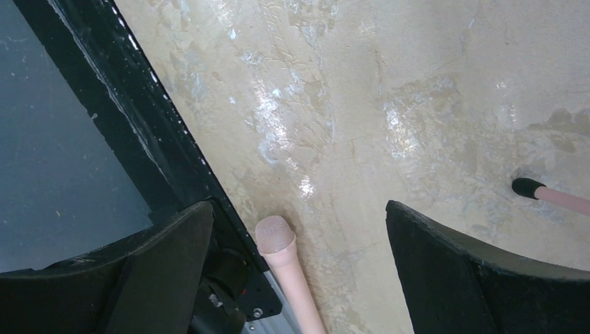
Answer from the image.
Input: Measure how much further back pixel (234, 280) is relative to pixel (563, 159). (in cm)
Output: 7.9cm
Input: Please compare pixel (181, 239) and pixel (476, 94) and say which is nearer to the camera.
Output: pixel (181, 239)
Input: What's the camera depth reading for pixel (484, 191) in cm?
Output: 33.3cm
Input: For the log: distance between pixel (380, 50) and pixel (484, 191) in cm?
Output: 19.3cm
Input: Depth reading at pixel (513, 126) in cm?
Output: 30.4cm
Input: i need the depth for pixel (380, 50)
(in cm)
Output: 30.3cm
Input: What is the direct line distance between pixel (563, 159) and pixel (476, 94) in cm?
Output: 11.5cm
